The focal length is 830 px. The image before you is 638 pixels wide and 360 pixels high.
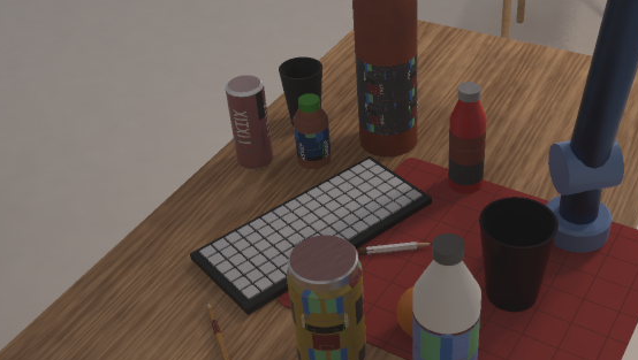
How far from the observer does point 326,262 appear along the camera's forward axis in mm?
839

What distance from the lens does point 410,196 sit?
1.11m

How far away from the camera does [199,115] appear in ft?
8.95

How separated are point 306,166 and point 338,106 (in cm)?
16.8

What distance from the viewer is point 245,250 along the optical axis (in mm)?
1056

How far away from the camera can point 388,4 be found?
42.28 inches

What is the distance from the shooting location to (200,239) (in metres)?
1.11

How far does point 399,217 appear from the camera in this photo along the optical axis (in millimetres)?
1091

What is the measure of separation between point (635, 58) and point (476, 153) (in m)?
0.30

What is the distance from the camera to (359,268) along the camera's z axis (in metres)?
0.85

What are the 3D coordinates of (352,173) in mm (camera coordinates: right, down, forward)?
(48, -10, 1165)

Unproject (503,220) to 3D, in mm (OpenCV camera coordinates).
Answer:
(217, 48, 960)

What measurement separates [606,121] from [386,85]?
33.9 cm

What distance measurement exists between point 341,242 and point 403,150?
38.6 cm

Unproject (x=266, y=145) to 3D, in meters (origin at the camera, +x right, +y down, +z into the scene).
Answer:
(-0.075, -0.050, 1.200)

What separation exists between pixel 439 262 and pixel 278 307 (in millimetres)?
304

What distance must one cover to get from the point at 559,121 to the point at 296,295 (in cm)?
61.2

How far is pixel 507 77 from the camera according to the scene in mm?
1370
